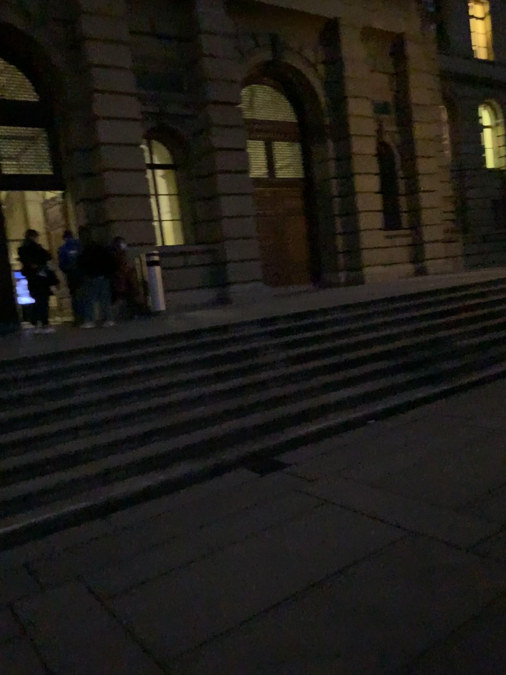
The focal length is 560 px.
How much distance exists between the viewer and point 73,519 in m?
4.14

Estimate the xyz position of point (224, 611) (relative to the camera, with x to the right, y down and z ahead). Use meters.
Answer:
(-0.14, 1.39, 2.78)

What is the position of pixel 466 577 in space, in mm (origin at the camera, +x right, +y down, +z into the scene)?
(1074, 1236, 2812)

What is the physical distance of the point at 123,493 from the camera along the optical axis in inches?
175

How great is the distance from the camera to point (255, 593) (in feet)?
9.55

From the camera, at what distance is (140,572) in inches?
129

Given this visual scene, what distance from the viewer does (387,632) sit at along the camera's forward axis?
8.09ft

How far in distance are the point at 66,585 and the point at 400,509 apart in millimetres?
2121

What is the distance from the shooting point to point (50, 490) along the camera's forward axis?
4.49 metres

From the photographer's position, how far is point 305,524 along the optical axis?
3.66m

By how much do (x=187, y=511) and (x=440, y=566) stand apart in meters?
1.86

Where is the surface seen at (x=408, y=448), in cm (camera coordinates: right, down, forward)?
(135, 101, 483)

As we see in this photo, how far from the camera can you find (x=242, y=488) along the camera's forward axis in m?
4.45

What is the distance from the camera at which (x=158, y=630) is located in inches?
106
